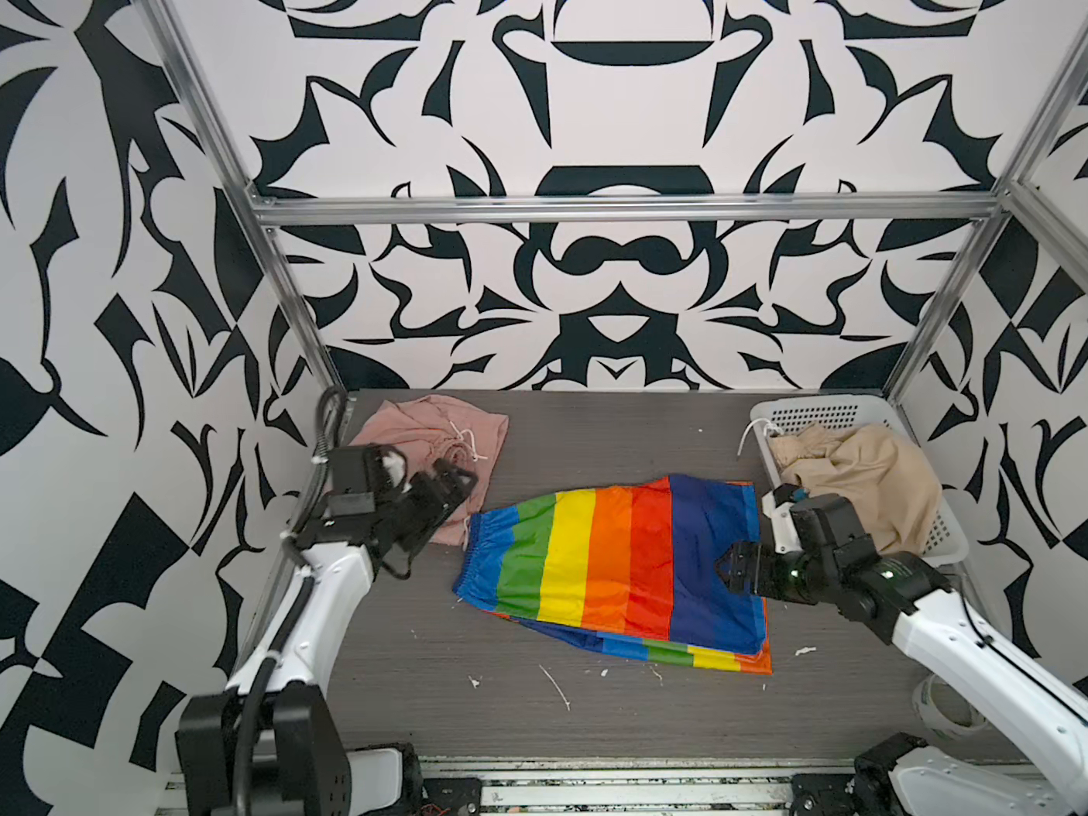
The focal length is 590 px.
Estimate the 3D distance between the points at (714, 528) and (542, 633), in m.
0.330
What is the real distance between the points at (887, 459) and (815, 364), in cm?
30.6
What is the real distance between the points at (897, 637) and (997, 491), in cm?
57.8
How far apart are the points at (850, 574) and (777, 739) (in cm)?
37.3
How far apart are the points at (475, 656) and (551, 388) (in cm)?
59.8
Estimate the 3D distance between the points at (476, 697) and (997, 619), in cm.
85.5
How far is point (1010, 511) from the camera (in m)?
0.944
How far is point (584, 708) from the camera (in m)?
0.842
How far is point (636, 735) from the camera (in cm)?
81.9
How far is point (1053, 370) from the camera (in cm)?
86.1
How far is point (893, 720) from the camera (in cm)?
83.3
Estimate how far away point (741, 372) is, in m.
1.253
